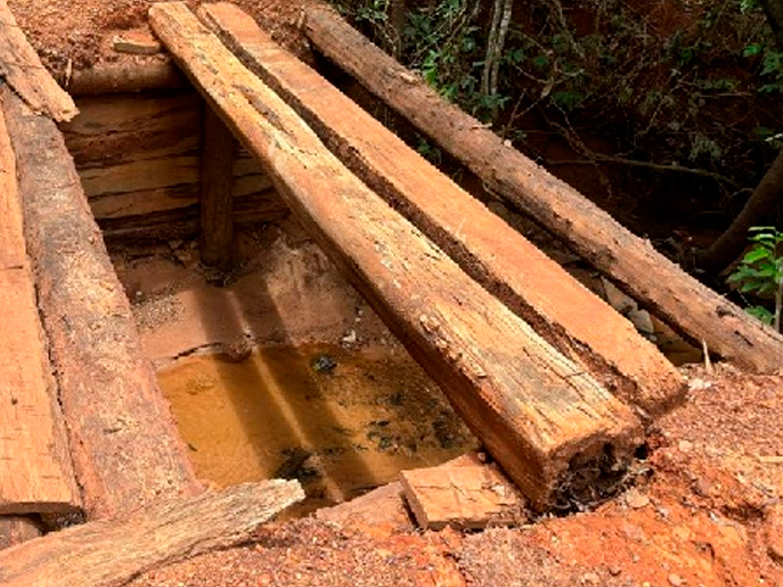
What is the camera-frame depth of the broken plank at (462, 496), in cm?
244.1
